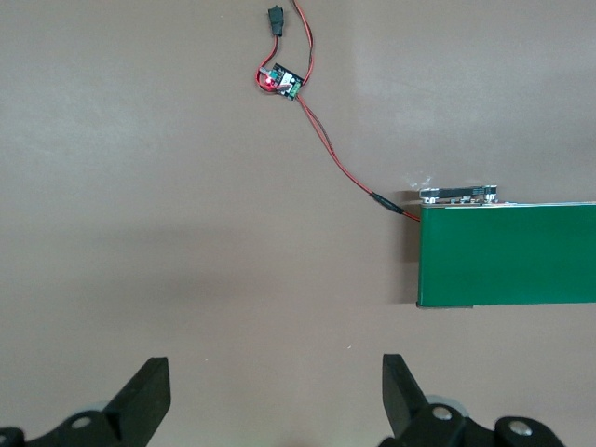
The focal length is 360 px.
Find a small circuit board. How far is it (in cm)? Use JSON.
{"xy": [286, 83], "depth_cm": 53.6}
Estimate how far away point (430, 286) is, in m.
0.530
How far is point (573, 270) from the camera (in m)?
0.520
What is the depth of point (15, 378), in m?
0.640
